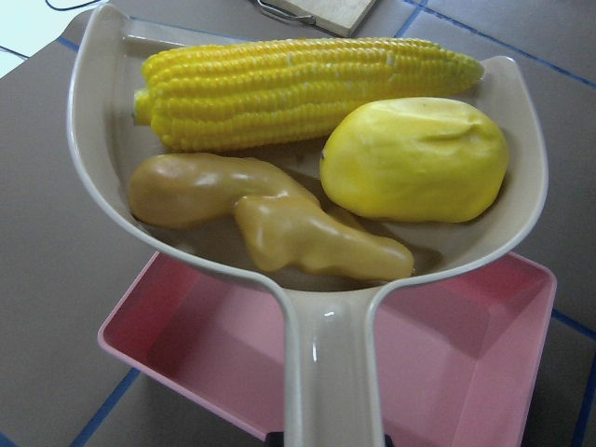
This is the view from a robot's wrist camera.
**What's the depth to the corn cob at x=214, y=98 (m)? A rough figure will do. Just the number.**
0.19

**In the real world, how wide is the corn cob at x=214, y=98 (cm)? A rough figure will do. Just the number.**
5

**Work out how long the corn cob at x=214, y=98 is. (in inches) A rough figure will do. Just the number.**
7

